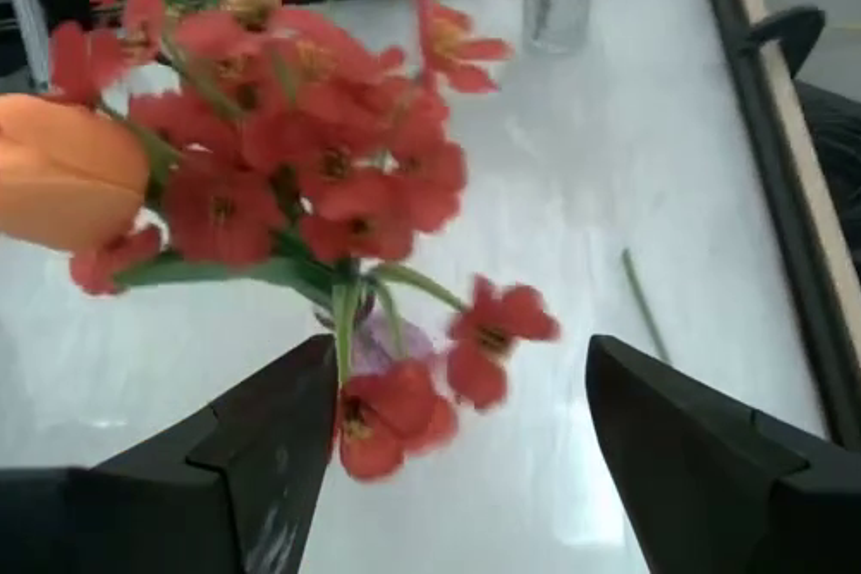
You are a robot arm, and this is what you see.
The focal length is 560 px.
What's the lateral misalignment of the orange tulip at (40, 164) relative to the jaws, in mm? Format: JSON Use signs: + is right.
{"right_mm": -91}

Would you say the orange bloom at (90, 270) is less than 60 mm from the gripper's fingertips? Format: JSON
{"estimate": false}

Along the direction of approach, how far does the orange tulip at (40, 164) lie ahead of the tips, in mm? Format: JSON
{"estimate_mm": 23}

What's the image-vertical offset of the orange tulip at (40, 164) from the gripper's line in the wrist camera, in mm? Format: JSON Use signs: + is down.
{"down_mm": -35}

